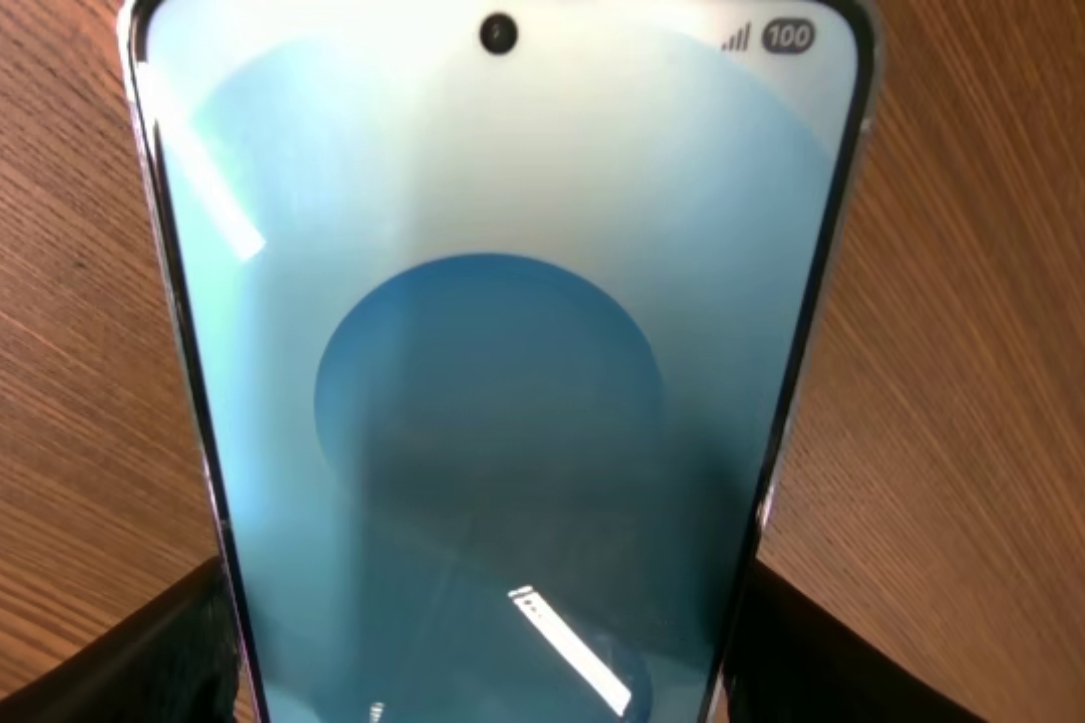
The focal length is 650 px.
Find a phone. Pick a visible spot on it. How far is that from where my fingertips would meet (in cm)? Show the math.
Where the fingertips would meet: pixel (485, 593), depth ≈ 9.5 cm
Phone: pixel (497, 197), depth ≈ 6.6 cm
Ahead = object depth - fingertip depth = 6.6 - 9.5 = -2.9 cm
Right of the fingertips ≈ 0.2 cm
Down from the fingertips ≈ -5.0 cm
Straight-line distance = sqrt(ahead^2 + right^2 + down^2) = sqrt((-2.9)^2 + 0.2^2 + (-5.0)^2) = 5.8 cm
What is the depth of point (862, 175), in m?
0.18
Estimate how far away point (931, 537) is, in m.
0.25
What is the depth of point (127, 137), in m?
0.14
